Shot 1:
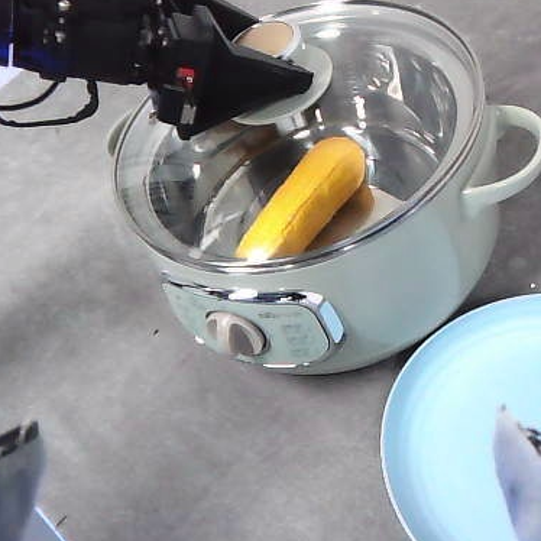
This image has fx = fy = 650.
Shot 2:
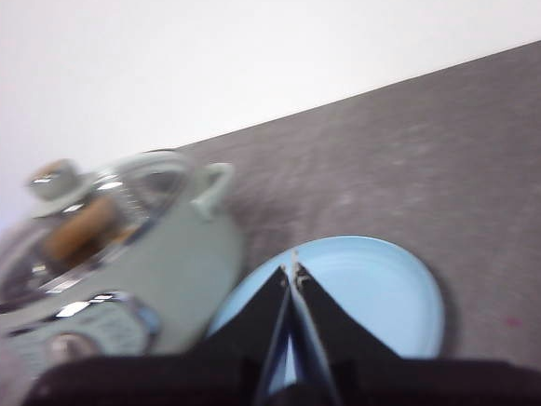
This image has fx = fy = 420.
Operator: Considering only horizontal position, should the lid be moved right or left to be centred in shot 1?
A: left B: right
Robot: A
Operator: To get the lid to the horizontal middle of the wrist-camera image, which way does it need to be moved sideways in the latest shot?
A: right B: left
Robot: A
